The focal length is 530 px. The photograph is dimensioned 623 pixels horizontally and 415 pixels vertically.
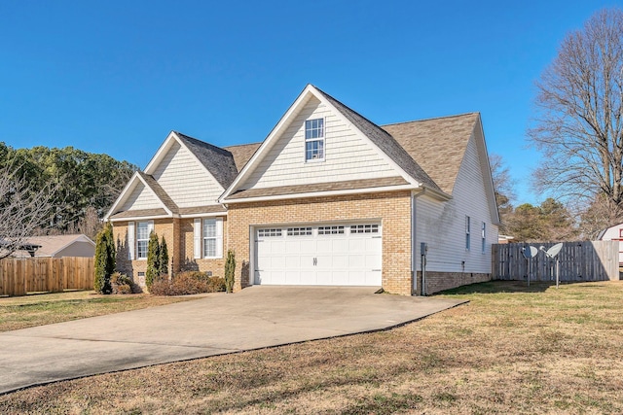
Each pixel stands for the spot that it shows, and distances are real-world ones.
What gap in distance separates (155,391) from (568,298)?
548 inches

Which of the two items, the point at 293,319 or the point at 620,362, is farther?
the point at 293,319

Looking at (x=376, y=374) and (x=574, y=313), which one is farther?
(x=574, y=313)

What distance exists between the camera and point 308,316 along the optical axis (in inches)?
500

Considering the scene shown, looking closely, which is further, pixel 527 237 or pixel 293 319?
pixel 527 237

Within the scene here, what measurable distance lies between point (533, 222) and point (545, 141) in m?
19.9

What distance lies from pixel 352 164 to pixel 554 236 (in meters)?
30.2

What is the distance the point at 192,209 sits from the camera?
78.3 feet

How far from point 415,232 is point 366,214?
66.7 inches

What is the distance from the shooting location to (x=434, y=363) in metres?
7.43

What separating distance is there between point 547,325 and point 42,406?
9248mm

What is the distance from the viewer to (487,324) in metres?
11.0

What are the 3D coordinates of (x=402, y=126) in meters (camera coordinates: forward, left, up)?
(23.50, -4.03, 3.58)

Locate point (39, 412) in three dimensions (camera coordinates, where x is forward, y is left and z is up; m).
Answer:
(5.66, 2.90, -2.19)

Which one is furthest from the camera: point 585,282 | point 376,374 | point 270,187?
point 585,282

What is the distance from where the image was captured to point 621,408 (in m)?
5.36

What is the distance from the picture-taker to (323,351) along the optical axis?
8.37m

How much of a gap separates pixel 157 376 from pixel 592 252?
76.2 ft

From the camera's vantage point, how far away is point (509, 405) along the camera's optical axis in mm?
5496

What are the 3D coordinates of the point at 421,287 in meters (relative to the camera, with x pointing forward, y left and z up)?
(17.25, -3.56, -2.60)

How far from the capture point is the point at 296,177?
19391mm

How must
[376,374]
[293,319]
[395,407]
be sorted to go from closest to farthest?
[395,407] → [376,374] → [293,319]

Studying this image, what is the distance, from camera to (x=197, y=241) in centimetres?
2338
